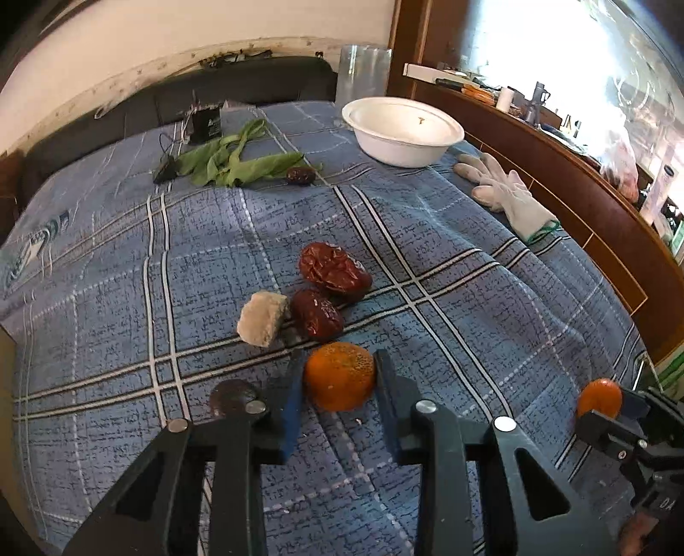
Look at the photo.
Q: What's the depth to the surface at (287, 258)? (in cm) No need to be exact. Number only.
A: 17
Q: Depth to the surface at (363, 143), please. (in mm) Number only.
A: 275
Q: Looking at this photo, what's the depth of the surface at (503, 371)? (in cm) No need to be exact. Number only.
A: 13
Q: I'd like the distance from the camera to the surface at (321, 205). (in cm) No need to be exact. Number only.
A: 19
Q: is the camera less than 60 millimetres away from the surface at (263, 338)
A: no
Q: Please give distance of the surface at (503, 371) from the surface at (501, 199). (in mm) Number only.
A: 190
